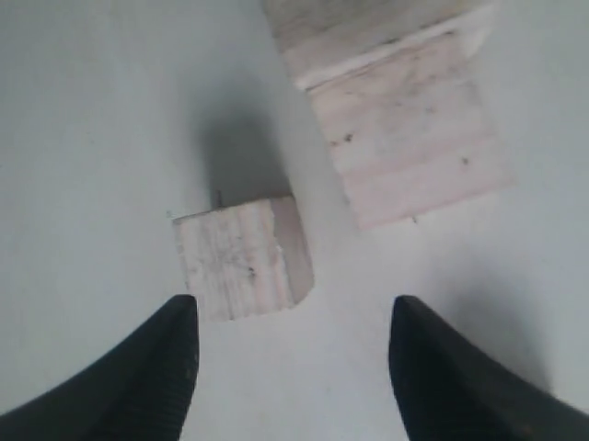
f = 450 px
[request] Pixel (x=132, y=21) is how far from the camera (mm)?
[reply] 269
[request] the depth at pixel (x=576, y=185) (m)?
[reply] 0.211
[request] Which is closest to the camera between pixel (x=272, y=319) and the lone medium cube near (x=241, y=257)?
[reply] lone medium cube near (x=241, y=257)
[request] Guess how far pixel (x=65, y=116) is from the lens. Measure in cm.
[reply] 28.2
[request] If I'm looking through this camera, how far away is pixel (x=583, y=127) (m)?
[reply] 0.210
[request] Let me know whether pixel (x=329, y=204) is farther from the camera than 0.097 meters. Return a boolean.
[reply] True
